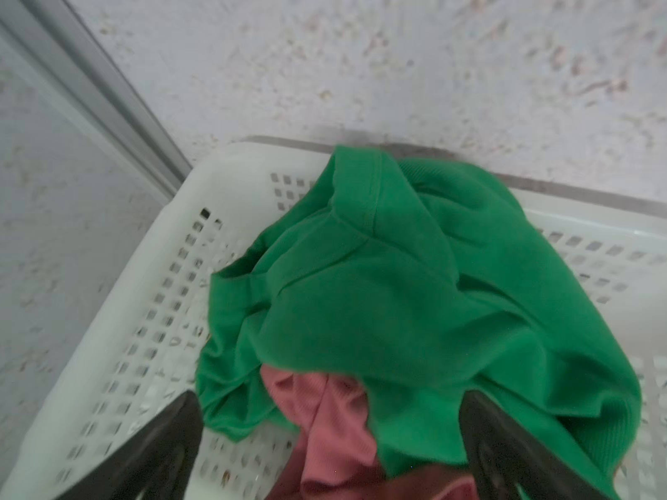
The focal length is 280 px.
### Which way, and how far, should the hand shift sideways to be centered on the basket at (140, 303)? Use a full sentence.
The off-center distance of the basket at (140, 303) from the gripper centerline is 4.6 in to the left.

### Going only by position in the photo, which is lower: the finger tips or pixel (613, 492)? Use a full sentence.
Pixel (613, 492) is lower in the photo.

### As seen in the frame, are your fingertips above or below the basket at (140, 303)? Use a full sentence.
In the frame, the fingertips are below the basket at (140, 303).

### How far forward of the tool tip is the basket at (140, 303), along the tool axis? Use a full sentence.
The approach-axis offset between the TCP and the basket at (140, 303) is 3.1 in.

